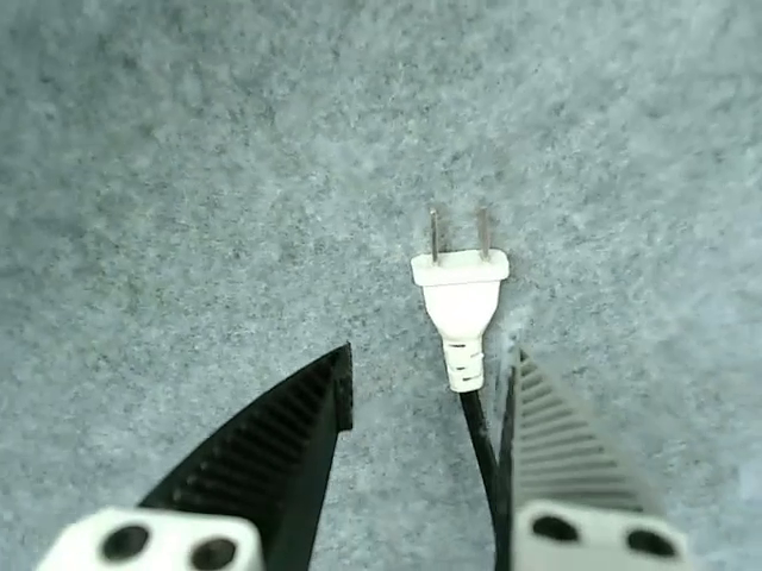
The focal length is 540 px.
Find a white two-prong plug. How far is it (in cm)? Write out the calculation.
Location: (461, 280)
Opposite edges: (426, 309), (499, 284)
Span in the image = sqrt((499 - 426)**2 + (309 - 284)**2) = 77 px
Physical span ~ 2.0 cm
Depth = focal length * physical span / span in the image = 540 * 2.0 / 77 = 14.0 cm
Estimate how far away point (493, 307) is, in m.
0.142
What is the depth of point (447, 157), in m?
0.135
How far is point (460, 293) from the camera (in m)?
0.138
